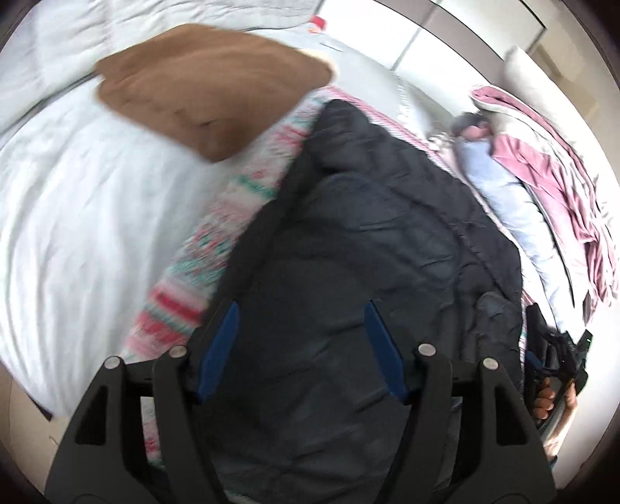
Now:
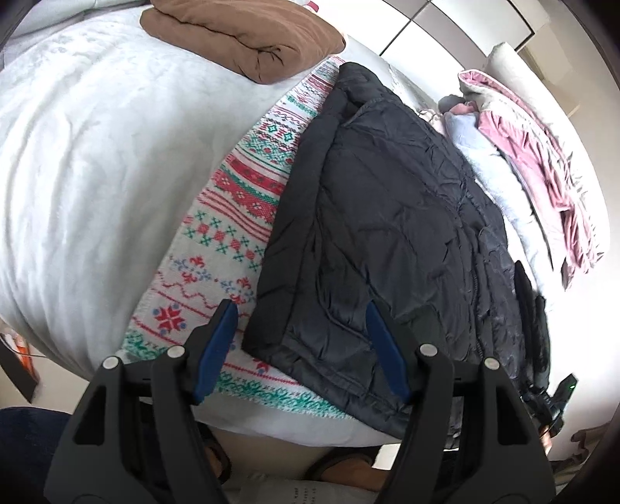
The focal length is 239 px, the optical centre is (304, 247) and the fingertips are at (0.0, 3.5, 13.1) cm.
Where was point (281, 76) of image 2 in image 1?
[230, 151]
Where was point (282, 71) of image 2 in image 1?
[228, 147]
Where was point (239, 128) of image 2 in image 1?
[172, 244]
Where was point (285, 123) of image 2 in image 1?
[224, 225]
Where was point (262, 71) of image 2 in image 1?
[208, 150]
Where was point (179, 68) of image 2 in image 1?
[125, 163]
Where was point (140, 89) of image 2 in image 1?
[88, 201]
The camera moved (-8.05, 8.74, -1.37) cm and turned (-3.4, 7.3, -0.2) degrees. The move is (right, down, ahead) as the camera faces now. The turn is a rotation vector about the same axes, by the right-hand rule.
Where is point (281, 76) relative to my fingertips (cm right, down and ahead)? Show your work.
Match in image 1: (230, 151)
Lens distortion: large, but it mostly cancels out here
With the camera's turn undone = (230, 151) rotated by (3.4, -7.3, 0.2) degrees = (193, 128)
Parallax in x = 193 - 281 = -88 px
Pixels from centre = 193 - 304 = -111 px
Depth = (focal length · move right - pixels from centre · move ahead) / parallax = (239 · (-8.05) - (-111) · (-1.37)) / (-88) = (-1923.95 - 152.07) / (-88) = -2076.02 / (-88) = 23.6 cm
Right of the camera ≈ -2.8 cm
Down from the camera ≈ -20.9 cm
From the fingertips = (right, down, depth) - fingertips = (-2.8, -20.9, 23.6) - (0.0, 3.5, 13.1) = (-2.8, -24.4, 10.5) cm
Is that point where the fingertips would close? no
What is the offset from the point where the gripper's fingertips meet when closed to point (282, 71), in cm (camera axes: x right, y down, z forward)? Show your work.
Match in image 1: (228, 147)
Lens distortion: large, but it mostly cancels out here
With the camera's turn undone = (228, 147) rotated by (3.4, -7.3, 0.2) degrees = (191, 124)
Parallax in x = 191 - 282 = -91 px
Pixels from centre = 191 - 304 = -113 px
Depth = (focal length · move right - pixels from centre · move ahead) / parallax = (239 · (-8.05) - (-113) · (-1.37)) / (-91) = (-1923.95 - 154.81) / (-91) = -2078.76 / (-91) = 22.8 cm
Right of the camera ≈ -2.6 cm
Down from the camera ≈ -21.1 cm
From the fingertips = (right, down, depth) - fingertips = (-2.6, -21.1, 22.8) - (0.0, 3.5, 13.1) = (-2.6, -24.6, 9.7) cm
Is that point where the fingertips would close? no
